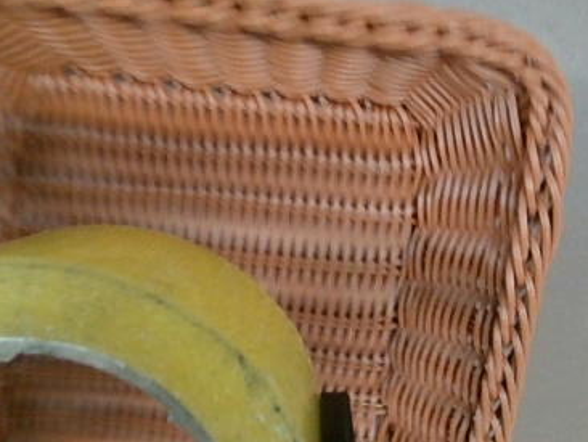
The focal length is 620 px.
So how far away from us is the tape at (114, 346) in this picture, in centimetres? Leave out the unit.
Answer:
10.8
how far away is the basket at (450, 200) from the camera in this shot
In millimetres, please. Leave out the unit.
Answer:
248
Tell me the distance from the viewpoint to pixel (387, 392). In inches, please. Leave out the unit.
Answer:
11.1
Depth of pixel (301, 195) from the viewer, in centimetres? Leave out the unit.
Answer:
27.1
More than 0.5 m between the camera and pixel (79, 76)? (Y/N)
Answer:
N
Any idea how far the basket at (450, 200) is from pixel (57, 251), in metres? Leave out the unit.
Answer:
0.169
